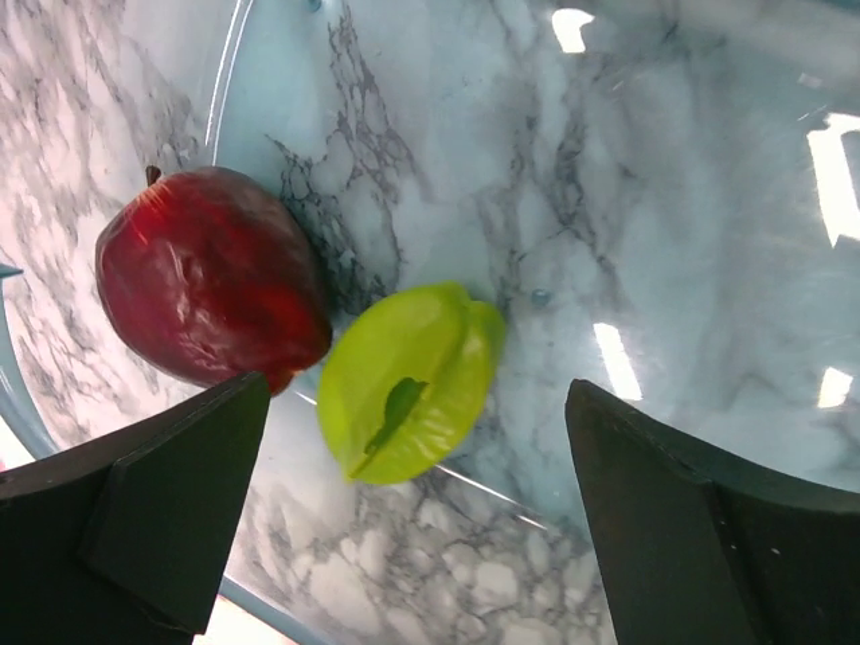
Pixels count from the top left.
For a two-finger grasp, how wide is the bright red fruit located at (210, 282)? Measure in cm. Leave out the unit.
8.1
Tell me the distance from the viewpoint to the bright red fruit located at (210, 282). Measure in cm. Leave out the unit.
16.5
